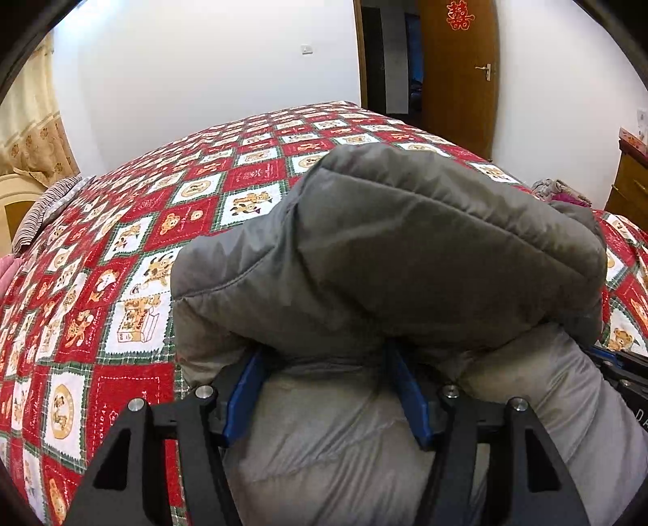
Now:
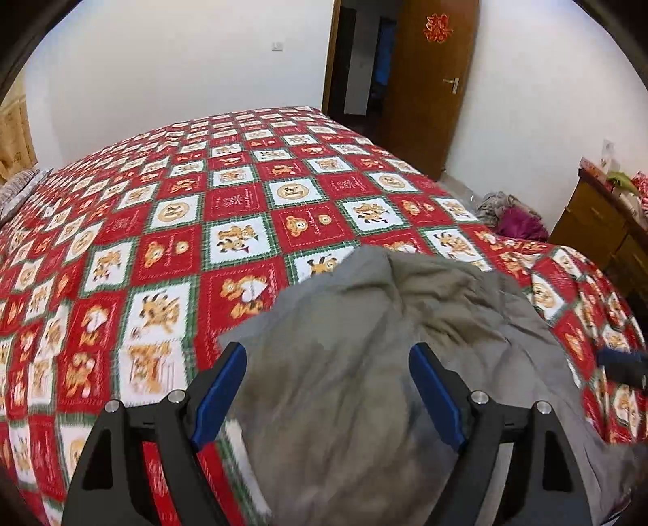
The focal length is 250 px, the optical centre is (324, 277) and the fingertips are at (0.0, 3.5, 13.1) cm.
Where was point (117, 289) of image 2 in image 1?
[131, 255]
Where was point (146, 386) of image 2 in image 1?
[130, 335]
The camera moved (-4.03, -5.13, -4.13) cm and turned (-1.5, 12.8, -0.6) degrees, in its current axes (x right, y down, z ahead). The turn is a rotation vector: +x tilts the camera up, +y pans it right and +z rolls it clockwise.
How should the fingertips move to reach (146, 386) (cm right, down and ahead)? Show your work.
Same point in image 1: (130, 335)
Lens distortion: too large to triangulate
Estimated depth: about 16.1 cm
Right of the camera: about -15.5 cm
Down from the camera: about 9.5 cm
From the fingertips = (right, down, depth) - fingertips = (-15.5, 9.5, 16.1) - (0.0, 3.5, 13.1) = (-15.5, 6.0, 3.0) cm
If I closed now, would that point be between the fingertips? no
